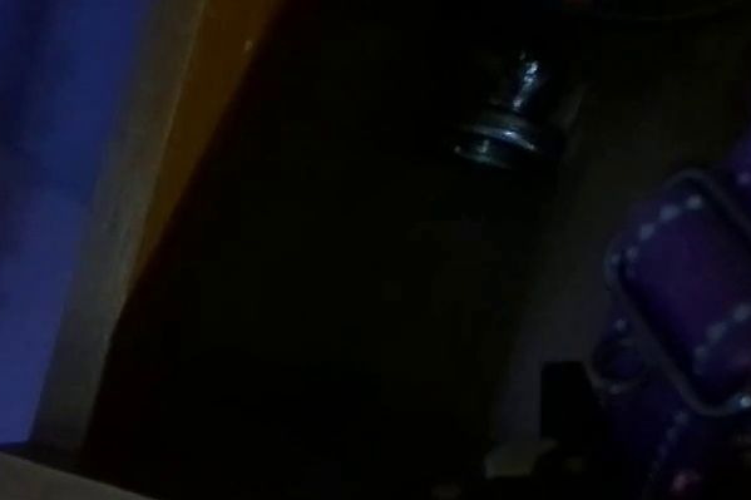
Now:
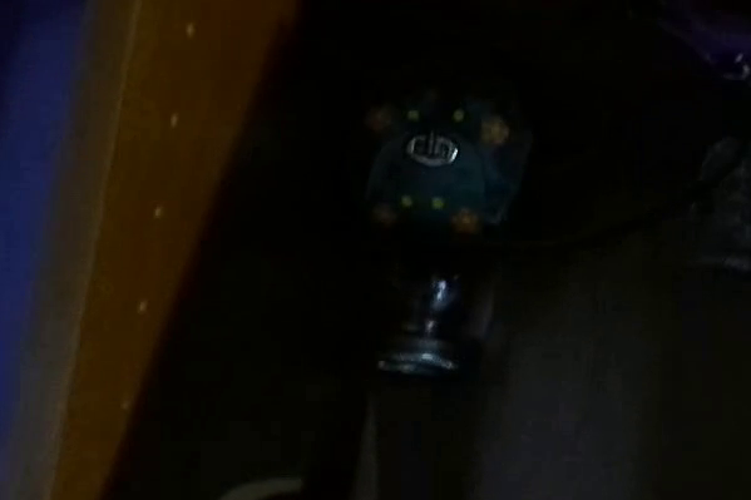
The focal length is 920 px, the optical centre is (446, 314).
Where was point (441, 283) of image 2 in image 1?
[533, 65]
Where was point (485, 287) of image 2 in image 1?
[578, 76]
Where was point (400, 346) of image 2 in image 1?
[484, 120]
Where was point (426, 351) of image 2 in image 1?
[510, 129]
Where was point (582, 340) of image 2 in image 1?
[666, 145]
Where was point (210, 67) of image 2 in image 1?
out of view
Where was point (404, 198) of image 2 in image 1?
out of view
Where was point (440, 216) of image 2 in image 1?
out of view
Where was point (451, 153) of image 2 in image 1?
out of view
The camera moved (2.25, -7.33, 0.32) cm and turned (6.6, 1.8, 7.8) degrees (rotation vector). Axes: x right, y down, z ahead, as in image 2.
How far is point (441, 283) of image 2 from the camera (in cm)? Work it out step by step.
Match in image 1: (533, 65)
Lens distortion: small
Without the rotation = (533, 65) rotated by (-6.6, -1.8, -7.8) degrees = (476, 169)
Disparity in y = 169 − 283 = -114 px
Pixels from centre = 169 − 314 = -145 px
Depth = (focal length × move down − pixels from centre × move ahead) / disparity = (920 × (-7.33) − (-145) × 0.32) / (-114) = (-6743.6 − (-46.4)) / (-114) = -6697.2 / (-114) = 58.7 cm
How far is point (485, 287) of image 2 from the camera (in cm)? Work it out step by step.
Match in image 1: (578, 76)
Lens distortion: small
Without the rotation = (578, 76) rotated by (-6.6, -1.8, -7.8) degrees = (520, 173)
Disparity in y = 173 − 287 = -114 px
Pixels from centre = 173 − 314 = -141 px
Depth = (focal length × move down − pixels from centre × move ahead) / disparity = (920 × (-7.33) − (-141) × 0.32) / (-114) = (-6743.6 − (-45.12)) / (-114) = -6698.48 / (-114) = 58.8 cm
